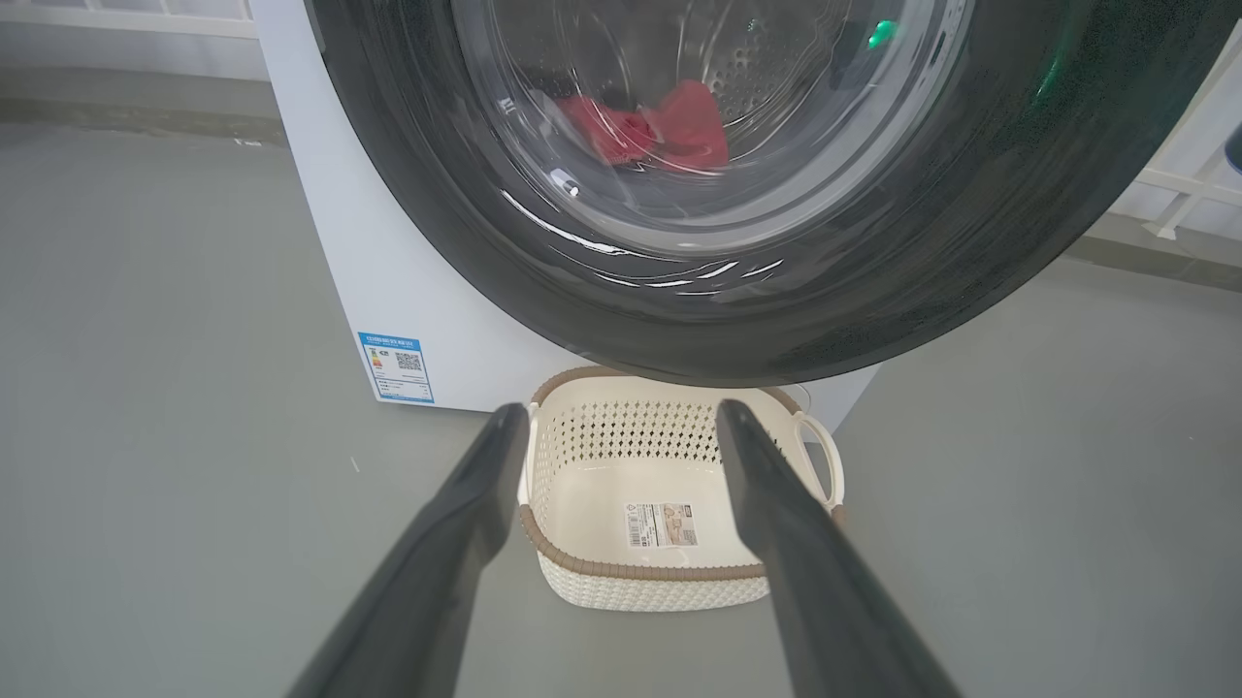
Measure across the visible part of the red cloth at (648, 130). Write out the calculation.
Actual size ≈ 12.8 cm
Opposite edges: (587, 140), (721, 120)
Size in pixels = √((721 − 587)² + (140 − 120)²) = 135 px
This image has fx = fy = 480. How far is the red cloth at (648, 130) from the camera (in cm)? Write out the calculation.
Depth = focal length × actual size / size in pixels = 480 × 12.8 / 135 = 45.5 cm
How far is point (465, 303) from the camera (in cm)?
48.8
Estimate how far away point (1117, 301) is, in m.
1.130
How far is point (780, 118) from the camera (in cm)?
40.9
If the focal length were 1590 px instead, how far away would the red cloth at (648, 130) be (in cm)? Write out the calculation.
Depth = focal length × actual size / size in pixels = 1590 × 12.8 / 135 = 150.8 cm
